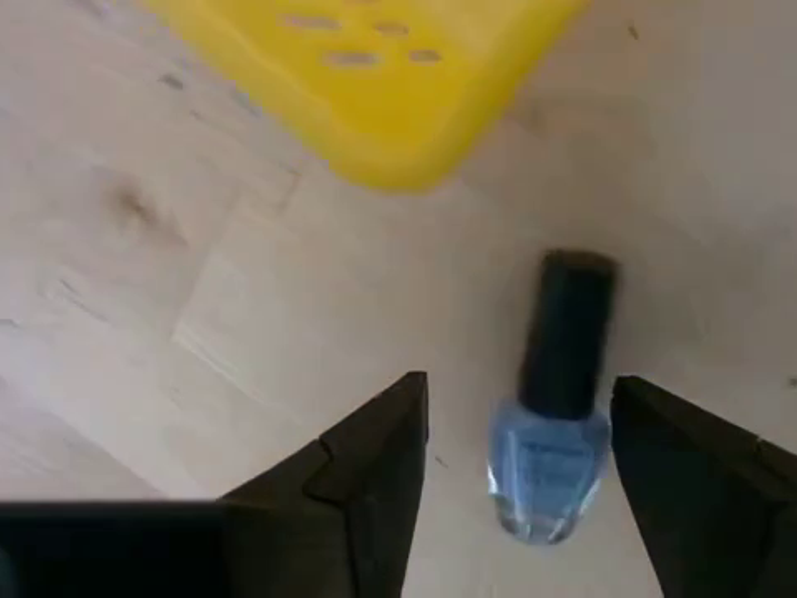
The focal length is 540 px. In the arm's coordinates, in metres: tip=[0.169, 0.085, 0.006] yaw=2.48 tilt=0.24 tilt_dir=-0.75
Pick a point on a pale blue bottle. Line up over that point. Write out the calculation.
Pale blue bottle: pixel (548, 455)
Spot straight below the gripper: (522, 375)
Gap right in the image: about 0.007 m
Gap up in the image: about -0.016 m
Image right, in the arm's axes = (cos(yaw), sin(yaw)) = (cos(2.48), sin(2.48)) = (-0.789, 0.614)
Image up, in the arm's axes = (-sin(yaw), cos(yaw)) = (-0.614, -0.789)
Move = gap right * image right + gap up * image up = 0.007 * (-0.789, 0.614) + (-0.016) * (-0.614, -0.789) = (0.004, 0.017) m
Goal = tip + move = (0.169, 0.085) + (0.004, 0.017) = (0.173, 0.102) m
Length of the move = sqrt(0.004^2 + 0.017^2) = 0.017 m
Lined up before moving (within 0.02 m)? 0.017 < 0.02, so yes
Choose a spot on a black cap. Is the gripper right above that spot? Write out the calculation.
Black cap: pixel (578, 281)
Spot straight below the gripper: (522, 375)
Gap right in the image: about 0.010 m
Gap up in the image: about 0.021 m
Image right, in the arm's axes = (cos(yaw), sin(yaw)) = (cos(2.48), sin(2.48)) = (-0.789, 0.614)
Image up, in the arm's axes = (-sin(yaw), cos(yaw)) = (-0.614, -0.789)
Move = gap right * image right + gap up * image up = 0.010 * (-0.789, 0.614) + 0.021 * (-0.614, -0.789) = (-0.021, -0.010) m
Goal = tip + move = (0.169, 0.085) + (-0.021, -0.010) = (0.148, 0.075) m
Length of the move = sqrt((-0.021)^2 + (-0.010)^2) = 0.023 m
Lined up (within 0.02 m)? 0.023 >= 0.02, so no
